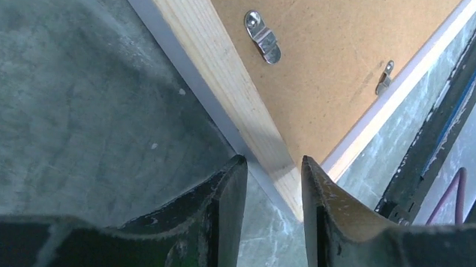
To grasp the brown backing board at pixel (354,0), the jaws have to slide right.
From the end effector fingertips to the small metal clip at pixel (262,34) it is 56 millimeters.
Measured along the approach axis, the fingertips are short of the brown backing board at pixel (354,0) by 77 millimeters.
